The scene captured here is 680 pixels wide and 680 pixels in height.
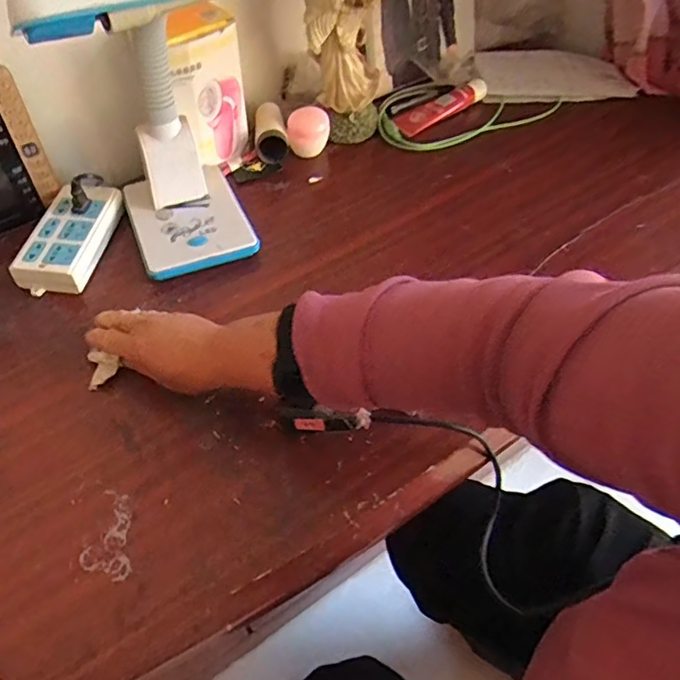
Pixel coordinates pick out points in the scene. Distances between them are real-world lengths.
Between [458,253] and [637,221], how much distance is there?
0.199 metres

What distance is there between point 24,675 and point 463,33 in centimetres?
96.1

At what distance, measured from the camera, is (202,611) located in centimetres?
39.1

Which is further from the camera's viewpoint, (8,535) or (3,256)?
(3,256)

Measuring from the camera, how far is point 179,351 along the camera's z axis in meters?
0.454

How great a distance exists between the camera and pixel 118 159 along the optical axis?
697mm

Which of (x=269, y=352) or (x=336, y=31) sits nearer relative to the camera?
(x=269, y=352)

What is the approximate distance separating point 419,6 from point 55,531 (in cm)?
81.9

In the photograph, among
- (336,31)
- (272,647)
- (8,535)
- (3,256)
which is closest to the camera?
(8,535)

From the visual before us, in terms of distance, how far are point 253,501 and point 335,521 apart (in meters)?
0.067

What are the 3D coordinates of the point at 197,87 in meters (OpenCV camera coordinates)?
(-0.171, -0.291, 0.621)

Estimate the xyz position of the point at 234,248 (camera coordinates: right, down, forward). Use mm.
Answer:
(-122, -101, 597)

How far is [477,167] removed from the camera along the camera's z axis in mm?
735

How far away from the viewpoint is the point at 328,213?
68.7 cm

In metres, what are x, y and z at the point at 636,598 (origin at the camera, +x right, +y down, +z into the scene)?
(0.141, 0.127, 0.292)

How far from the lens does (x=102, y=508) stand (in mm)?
427

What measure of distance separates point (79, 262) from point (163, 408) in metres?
0.200

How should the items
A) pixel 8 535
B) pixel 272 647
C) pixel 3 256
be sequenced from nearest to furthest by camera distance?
pixel 8 535, pixel 3 256, pixel 272 647

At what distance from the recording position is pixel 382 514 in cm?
44.5

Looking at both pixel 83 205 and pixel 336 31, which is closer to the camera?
pixel 83 205

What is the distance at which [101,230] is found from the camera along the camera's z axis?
60.2cm

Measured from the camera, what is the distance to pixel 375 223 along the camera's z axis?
0.670 m

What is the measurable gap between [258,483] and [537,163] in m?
0.530
